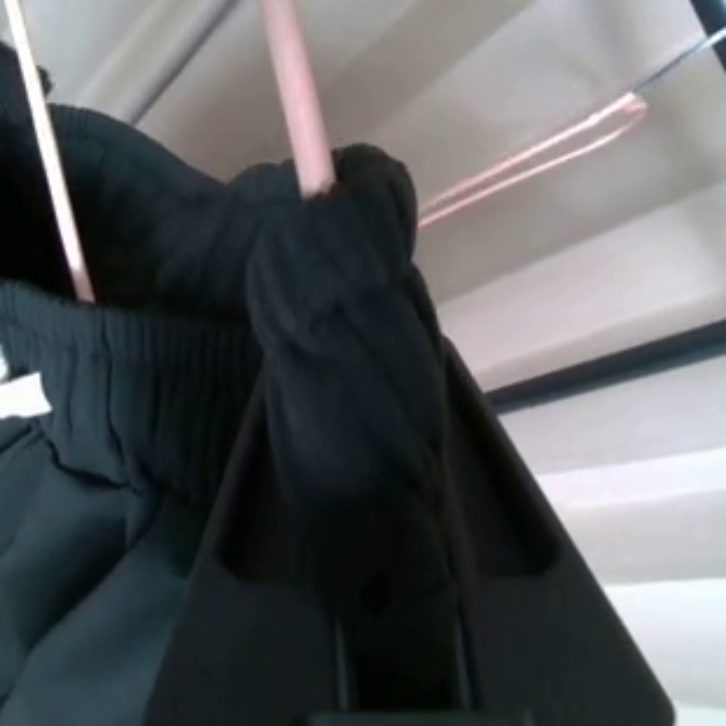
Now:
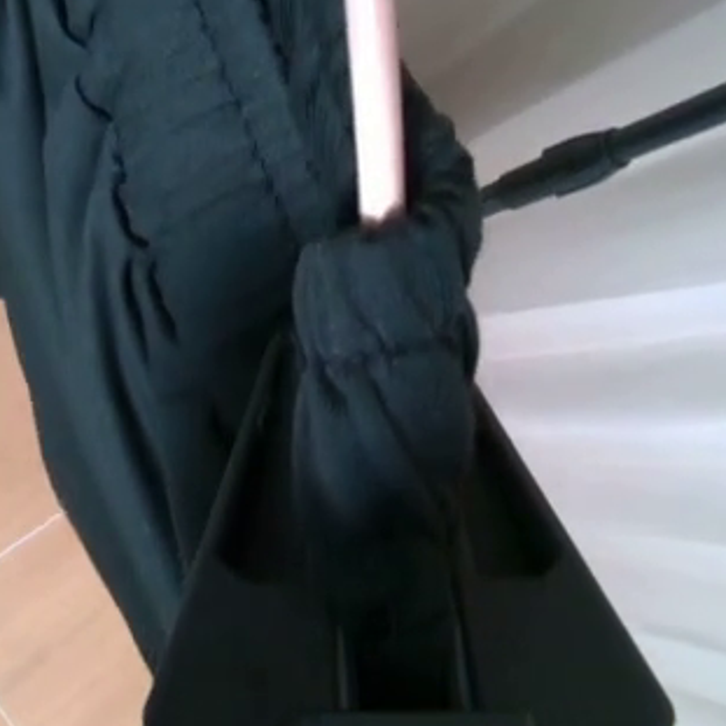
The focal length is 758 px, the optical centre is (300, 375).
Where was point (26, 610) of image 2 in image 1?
out of view
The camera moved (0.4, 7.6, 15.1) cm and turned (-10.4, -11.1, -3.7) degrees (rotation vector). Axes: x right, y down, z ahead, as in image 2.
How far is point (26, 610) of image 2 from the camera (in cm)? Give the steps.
In image 1: out of view, so can't triangulate
Depth ≈ 104.5 cm
